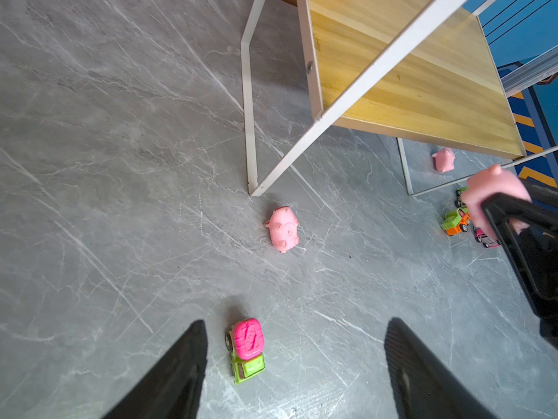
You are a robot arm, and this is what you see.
Question: Fingertips: closer than 8 cm to the pink pig at (281, 224)?
Answer: no

